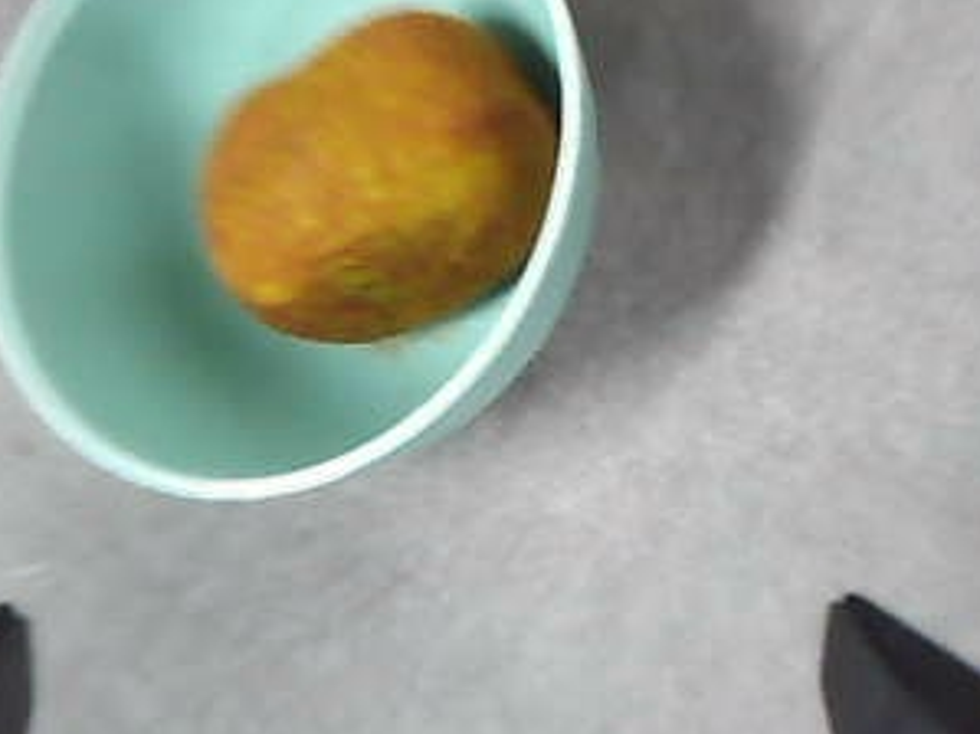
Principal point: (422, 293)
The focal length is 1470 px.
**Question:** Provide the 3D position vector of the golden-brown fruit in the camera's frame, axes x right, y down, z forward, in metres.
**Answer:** (-0.008, -0.020, 0.259)

